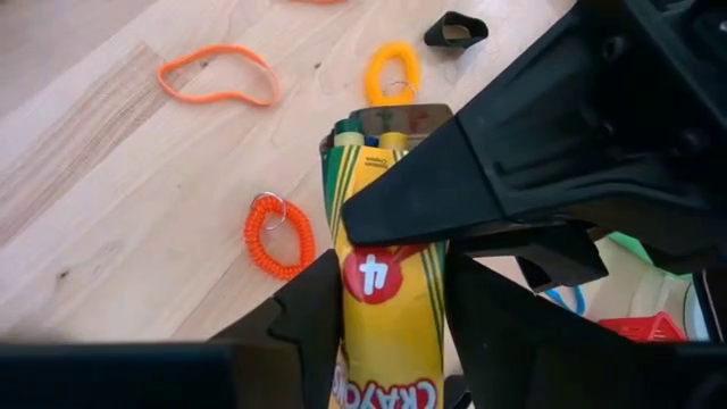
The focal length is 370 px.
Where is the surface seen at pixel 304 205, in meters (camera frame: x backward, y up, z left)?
(-0.251, -0.001, 0.039)

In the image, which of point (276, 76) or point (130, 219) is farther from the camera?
point (276, 76)

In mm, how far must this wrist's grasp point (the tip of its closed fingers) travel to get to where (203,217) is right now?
159

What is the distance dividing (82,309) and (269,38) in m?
0.201

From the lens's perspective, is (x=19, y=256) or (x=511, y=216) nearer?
(x=511, y=216)

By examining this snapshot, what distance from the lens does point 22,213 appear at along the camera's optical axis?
0.629 ft

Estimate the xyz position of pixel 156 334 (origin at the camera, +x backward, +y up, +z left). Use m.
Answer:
(-0.208, -0.075, 0.117)

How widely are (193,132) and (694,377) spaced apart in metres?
0.245

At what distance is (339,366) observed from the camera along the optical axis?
0.093m

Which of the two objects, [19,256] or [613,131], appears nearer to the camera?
[613,131]

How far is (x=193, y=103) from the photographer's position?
23.1 cm

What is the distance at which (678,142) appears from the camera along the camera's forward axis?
7.1 centimetres

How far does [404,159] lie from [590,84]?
0.152 feet

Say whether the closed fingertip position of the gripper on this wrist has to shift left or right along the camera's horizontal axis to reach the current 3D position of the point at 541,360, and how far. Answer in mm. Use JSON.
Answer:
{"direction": "right", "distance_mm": 19}

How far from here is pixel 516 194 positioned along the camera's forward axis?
0.083m

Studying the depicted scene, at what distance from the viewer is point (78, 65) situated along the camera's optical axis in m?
0.210

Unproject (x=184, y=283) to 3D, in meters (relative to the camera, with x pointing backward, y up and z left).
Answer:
(-0.217, -0.048, 0.105)

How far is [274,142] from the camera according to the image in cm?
24.8

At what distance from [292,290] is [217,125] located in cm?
19.0

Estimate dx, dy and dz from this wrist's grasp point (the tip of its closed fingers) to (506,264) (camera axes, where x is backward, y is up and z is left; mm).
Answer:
(-200, -33, -110)

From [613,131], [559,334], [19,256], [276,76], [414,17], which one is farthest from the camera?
[414,17]

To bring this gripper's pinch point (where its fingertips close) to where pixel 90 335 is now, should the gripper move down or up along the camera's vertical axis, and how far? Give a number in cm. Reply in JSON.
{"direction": "down", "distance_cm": 5.3}

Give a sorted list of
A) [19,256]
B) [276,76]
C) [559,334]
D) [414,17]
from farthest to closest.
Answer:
[414,17] > [276,76] > [19,256] > [559,334]

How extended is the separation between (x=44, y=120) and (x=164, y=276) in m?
0.106

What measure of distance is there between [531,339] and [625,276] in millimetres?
391

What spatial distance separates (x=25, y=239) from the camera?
0.191 m

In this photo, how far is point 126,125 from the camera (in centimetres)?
21.5
